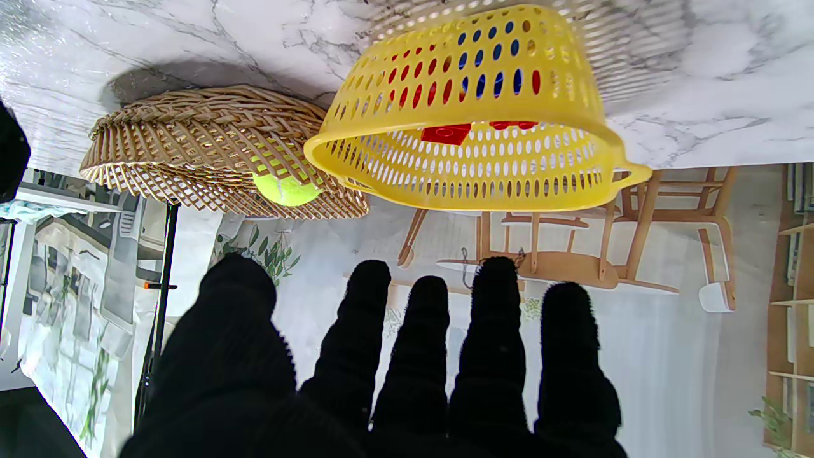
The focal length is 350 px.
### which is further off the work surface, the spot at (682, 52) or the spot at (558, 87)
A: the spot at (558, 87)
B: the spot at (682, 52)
A

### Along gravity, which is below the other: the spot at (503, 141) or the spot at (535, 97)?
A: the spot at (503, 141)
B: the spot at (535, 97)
A

